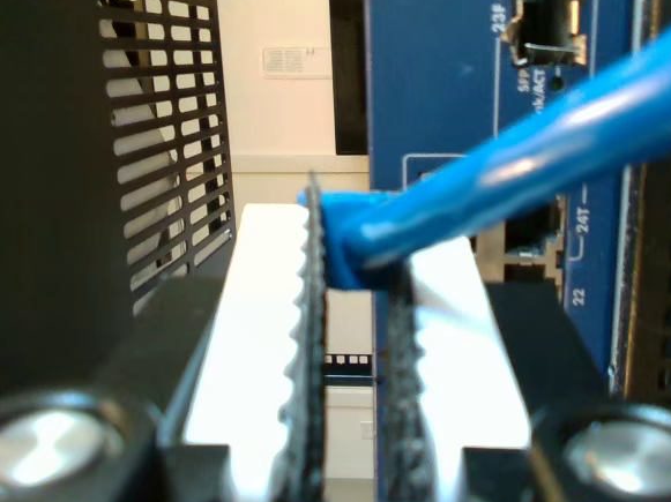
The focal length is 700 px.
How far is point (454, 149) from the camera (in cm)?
12.6
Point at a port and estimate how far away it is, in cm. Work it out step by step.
Position in the image: (543, 35)
Edge pixels: (509, 22), (580, 22)
Span in the image = 580 - 509 = 71 px
Physical span ≈ 1.2 cm
Distance = focal length · physical span / span in the image = 700 · 1.2 / 71 = 11.8 cm
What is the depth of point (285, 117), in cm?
260.9
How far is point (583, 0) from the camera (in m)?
0.117
